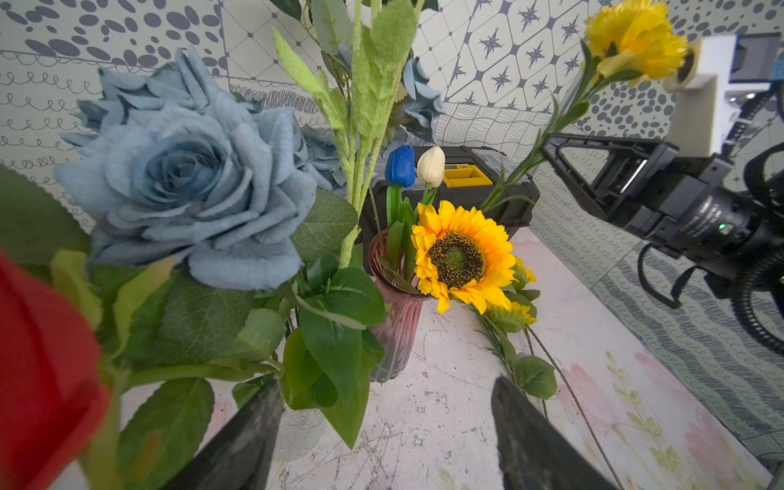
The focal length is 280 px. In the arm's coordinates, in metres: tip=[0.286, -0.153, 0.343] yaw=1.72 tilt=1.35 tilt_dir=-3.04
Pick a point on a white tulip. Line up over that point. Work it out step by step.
White tulip: at (431, 162)
Where the gripper would land: below the image
Offset right in the image ≈ 0.060 m
Offset up in the image ≈ 0.260 m
Image right, in the arm's axes = (cos(yaw), sin(yaw)) = (cos(1.72), sin(1.72)) = (-0.149, 0.989)
Image up, in the arm's axes = (-sin(yaw), cos(yaw)) = (-0.989, -0.149)
Move = offset right · image right + offset up · image up = 0.060 · (-0.149, 0.989) + 0.260 · (-0.989, -0.149) = (-0.266, 0.021) m
Goal = tip + move = (0.286, -0.153) + (-0.266, 0.021) = (0.020, -0.132) m
Distance to move = √((-0.266)² + 0.021²) = 0.267 m
Lined up before the move (within 0.02 m)? 0.267 ≥ 0.02, so no
